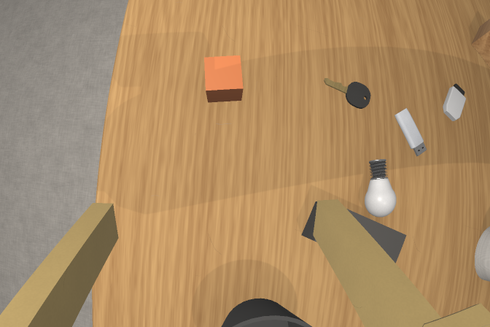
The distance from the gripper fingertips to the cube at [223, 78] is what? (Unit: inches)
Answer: 5.8 inches
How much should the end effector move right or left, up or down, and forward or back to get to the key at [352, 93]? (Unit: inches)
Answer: right by 5.2 inches, up by 1.9 inches and forward by 6.2 inches
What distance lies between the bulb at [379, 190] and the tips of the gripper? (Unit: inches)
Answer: 6.8 inches
